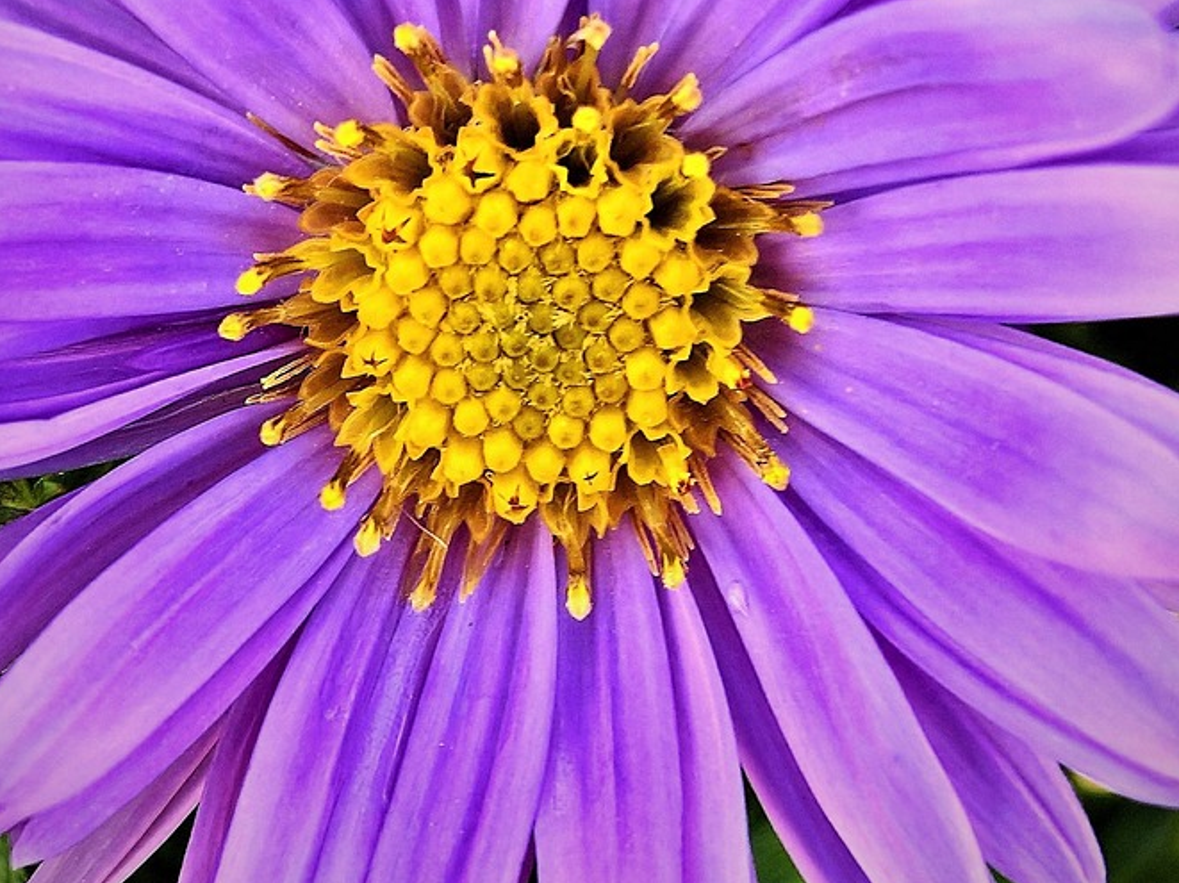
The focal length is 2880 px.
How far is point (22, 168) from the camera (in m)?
0.070
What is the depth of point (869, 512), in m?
0.075
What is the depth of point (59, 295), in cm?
7.1
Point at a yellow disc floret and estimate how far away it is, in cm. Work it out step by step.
Location: (527, 307)
Endpoints: (380, 61), (678, 573)
Size in the image = sqrt((678 - 380)^2 + (573 - 61)^2) = 592 px
True size: about 1.6 cm
Depth = focal length * true size / size in the image = 2880 * 1.6 / 592 = 7.8 cm
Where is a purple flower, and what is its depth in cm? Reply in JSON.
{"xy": [541, 255], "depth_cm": 7.6}
